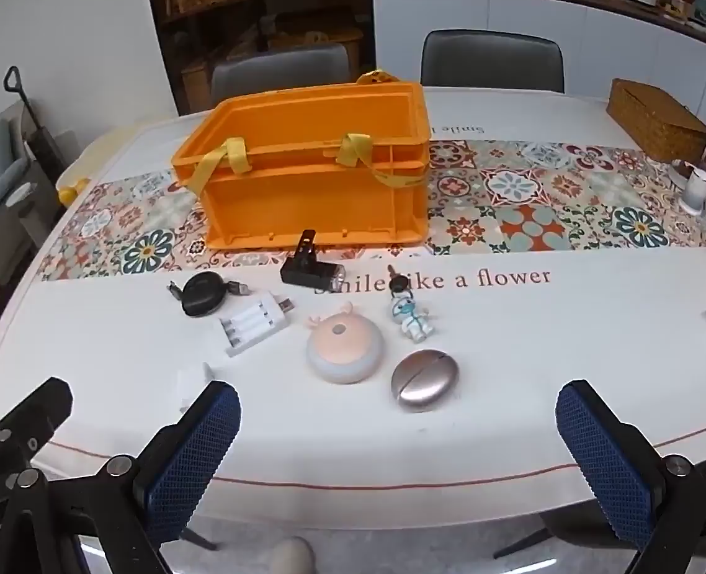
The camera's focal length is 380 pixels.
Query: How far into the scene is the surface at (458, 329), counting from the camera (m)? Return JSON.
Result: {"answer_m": 0.378}
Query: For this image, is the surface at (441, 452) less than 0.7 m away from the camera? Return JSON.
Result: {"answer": true}
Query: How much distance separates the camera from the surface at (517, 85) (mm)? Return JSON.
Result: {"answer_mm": 813}
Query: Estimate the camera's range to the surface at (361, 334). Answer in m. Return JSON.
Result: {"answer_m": 0.351}
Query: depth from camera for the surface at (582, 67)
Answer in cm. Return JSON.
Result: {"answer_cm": 109.8}
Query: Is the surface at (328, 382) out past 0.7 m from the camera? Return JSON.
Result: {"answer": false}
